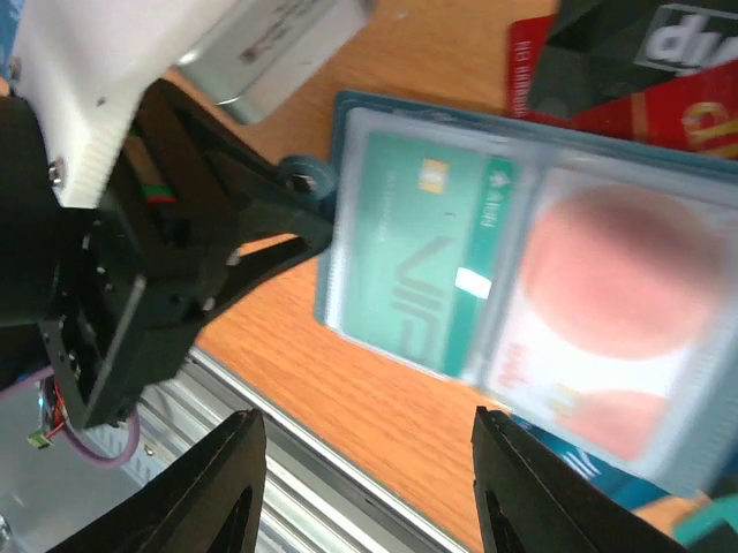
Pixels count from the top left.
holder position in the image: [519, 287]
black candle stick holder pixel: not in the image
